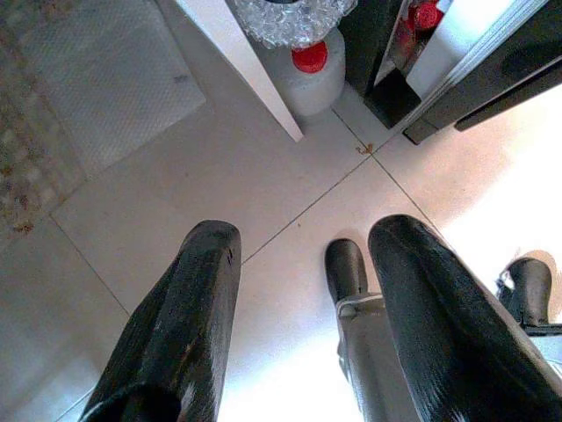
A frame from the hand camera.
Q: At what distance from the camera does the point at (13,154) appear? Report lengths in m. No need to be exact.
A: 0.70
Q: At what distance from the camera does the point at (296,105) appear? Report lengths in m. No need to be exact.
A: 0.52
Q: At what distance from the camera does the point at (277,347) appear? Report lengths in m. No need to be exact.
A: 0.65
